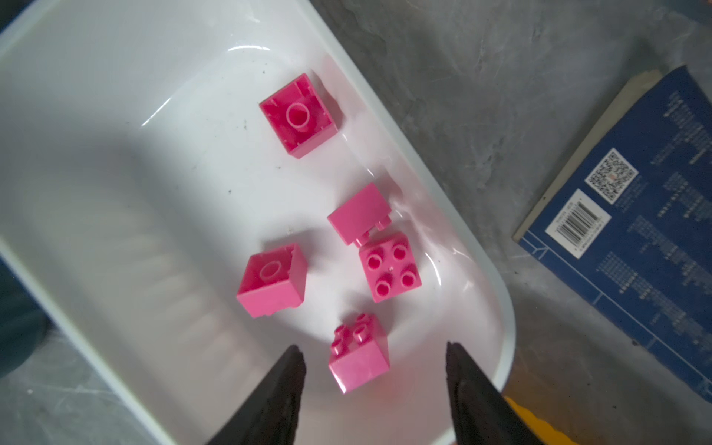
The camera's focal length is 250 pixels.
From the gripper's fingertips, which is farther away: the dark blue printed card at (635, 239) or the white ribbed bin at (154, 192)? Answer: dark blue printed card
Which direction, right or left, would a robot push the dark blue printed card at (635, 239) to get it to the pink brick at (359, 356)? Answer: left
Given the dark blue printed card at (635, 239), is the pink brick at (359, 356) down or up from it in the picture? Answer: down
